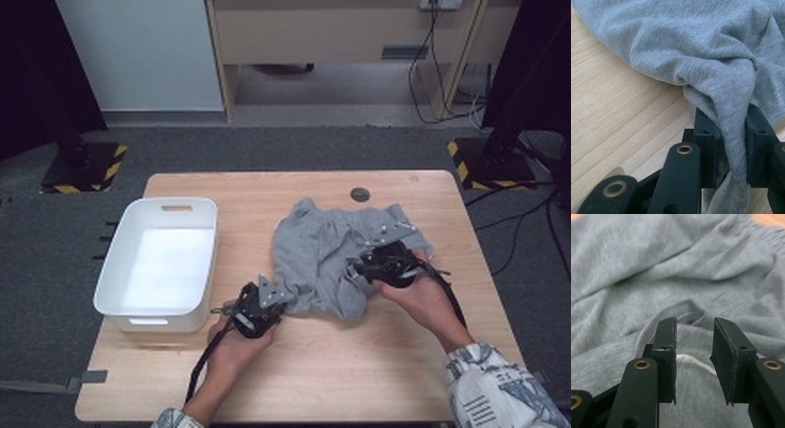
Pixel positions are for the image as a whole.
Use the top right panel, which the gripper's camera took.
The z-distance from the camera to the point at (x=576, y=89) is six inches.
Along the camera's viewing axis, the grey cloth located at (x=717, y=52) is three inches out.
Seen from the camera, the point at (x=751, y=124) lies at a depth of three inches.
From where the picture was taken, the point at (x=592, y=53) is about seven inches away.
